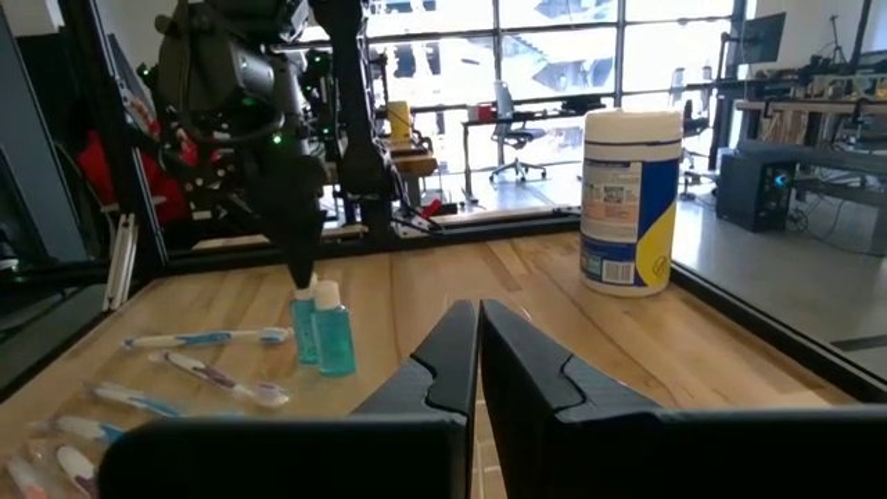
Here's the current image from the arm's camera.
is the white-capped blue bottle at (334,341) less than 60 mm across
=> Yes.
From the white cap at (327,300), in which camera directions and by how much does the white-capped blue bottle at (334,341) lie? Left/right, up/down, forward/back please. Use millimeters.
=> Right by 3 mm / down by 39 mm / forward by 14 mm.
